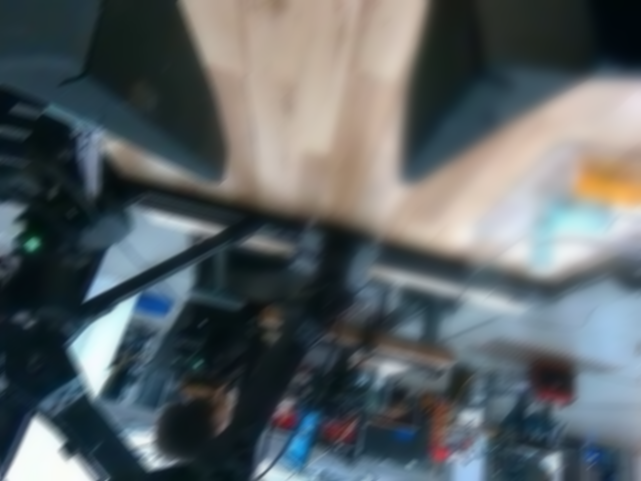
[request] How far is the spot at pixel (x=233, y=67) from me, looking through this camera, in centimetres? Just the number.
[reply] 41.5
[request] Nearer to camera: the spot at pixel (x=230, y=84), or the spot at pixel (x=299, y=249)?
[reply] spot at pixel (x=230, y=84)
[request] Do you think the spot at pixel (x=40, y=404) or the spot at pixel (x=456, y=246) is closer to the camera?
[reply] spot at pixel (x=40, y=404)
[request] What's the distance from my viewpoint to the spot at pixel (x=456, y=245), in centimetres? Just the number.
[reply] 66.3
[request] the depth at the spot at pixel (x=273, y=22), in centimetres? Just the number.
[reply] 35.3
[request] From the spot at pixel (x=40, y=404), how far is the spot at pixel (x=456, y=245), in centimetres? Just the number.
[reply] 57.8
